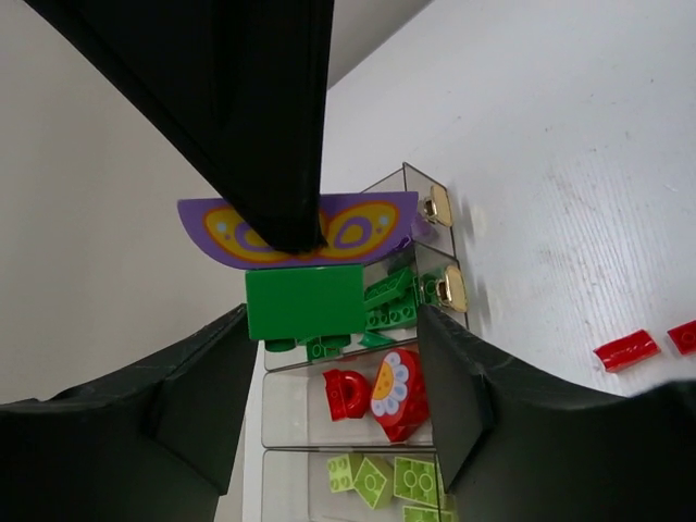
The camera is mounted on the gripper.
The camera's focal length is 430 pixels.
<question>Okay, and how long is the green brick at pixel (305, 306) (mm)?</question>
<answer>roughly 31 mm</answer>
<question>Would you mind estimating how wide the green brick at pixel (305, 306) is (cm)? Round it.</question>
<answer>roughly 2 cm</answer>
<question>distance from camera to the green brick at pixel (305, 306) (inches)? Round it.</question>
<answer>roughly 4 in</answer>
